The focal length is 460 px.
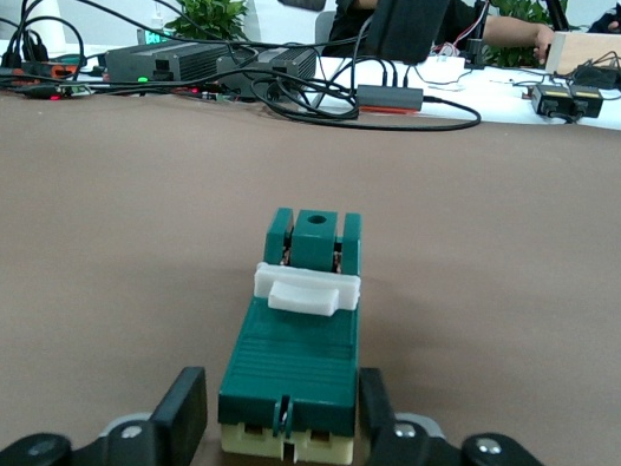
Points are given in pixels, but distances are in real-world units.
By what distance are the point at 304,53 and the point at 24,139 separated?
0.46m

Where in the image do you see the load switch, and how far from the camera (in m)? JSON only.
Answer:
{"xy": [299, 340], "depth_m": 0.162}

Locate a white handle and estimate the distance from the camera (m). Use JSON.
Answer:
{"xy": [309, 289], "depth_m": 0.163}

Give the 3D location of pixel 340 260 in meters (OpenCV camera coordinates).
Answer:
(0.013, 0.012, 0.195)

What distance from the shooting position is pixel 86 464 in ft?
0.35

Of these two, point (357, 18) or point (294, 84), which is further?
point (357, 18)

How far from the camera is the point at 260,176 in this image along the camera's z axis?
1.280ft

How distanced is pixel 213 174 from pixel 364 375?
282mm

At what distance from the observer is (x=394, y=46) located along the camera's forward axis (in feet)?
0.80

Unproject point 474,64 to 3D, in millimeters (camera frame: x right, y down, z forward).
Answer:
(410, -423, 1140)

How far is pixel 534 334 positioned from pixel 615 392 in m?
0.04

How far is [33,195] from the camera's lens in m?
0.34

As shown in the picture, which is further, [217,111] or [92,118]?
[217,111]

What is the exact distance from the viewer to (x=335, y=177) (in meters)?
0.39

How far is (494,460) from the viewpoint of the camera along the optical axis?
10.0cm

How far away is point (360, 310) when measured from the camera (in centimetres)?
22.7

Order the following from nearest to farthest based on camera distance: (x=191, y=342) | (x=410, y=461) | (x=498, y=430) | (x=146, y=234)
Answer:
(x=410, y=461)
(x=498, y=430)
(x=191, y=342)
(x=146, y=234)

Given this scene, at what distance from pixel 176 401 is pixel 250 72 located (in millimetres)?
581

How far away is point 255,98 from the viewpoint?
0.64m
